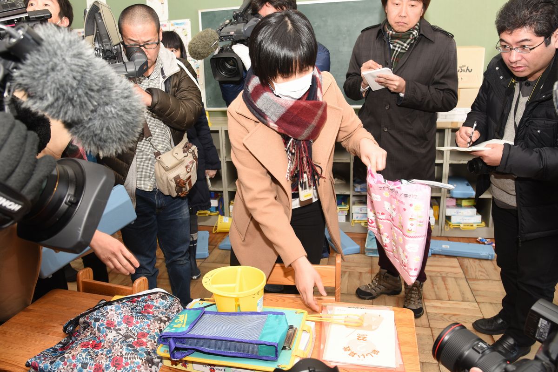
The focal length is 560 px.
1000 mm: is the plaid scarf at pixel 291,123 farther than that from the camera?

Yes

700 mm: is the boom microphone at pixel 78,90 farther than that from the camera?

Yes

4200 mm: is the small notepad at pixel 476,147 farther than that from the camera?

No

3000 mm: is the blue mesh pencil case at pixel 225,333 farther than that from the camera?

No

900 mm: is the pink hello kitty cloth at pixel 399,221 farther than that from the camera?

Yes

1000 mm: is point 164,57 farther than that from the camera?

Yes

